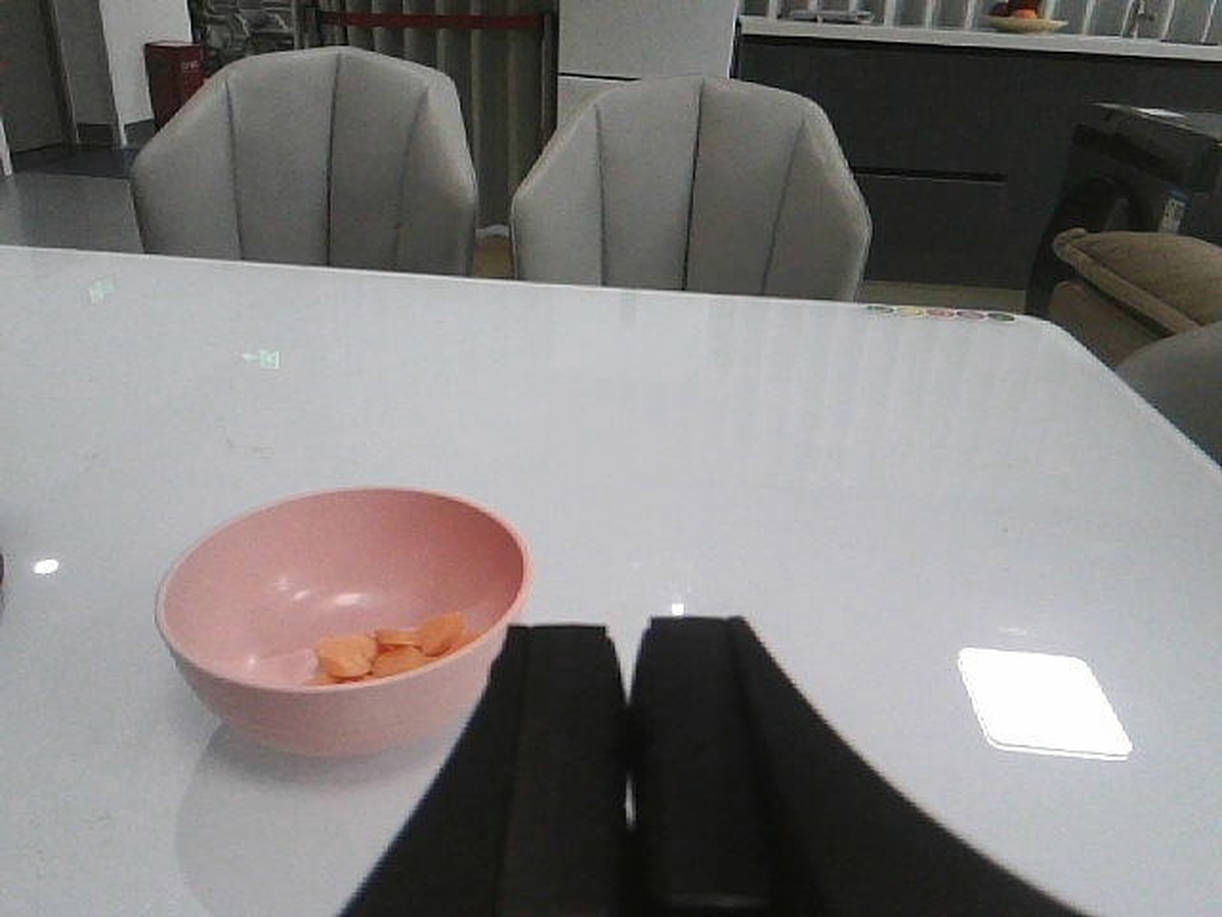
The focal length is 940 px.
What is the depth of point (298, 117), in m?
1.37
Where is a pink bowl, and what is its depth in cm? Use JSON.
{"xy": [308, 568], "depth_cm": 41.1}
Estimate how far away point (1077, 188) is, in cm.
202.2
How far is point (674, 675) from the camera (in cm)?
11.5
